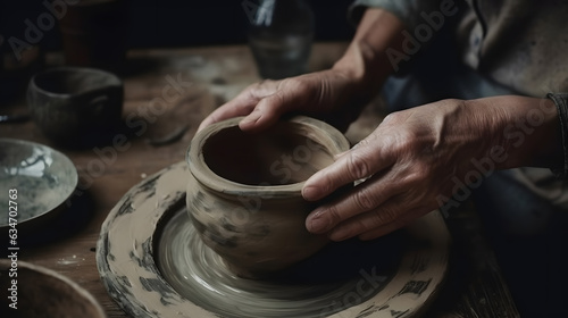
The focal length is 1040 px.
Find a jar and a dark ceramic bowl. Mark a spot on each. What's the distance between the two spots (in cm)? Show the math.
Jar: pixel (258, 191), depth ≈ 97.4 cm
Dark ceramic bowl: pixel (75, 103), depth ≈ 124.2 cm
Gap across the image ≈ 24.5 cm
Depth gap = 124.2 − 97.4 = 26.8 cm
Total distance = √(gap across the image² + depth gap²) = √(24.5² + 26.8²) = 36.3 cm
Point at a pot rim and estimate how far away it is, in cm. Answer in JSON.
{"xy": [256, 190], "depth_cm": 97.5}
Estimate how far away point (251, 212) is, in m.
0.994
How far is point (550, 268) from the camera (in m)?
1.312
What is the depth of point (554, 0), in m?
1.238
